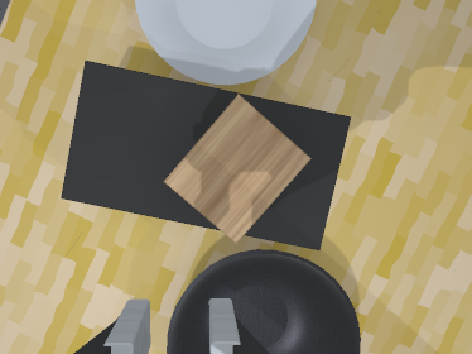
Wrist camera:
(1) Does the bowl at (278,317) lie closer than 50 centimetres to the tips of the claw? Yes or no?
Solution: yes
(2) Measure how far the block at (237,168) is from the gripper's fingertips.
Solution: roughly 11.0 centimetres
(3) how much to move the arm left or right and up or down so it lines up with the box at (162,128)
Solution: 2.0 centimetres left / 8.8 centimetres up
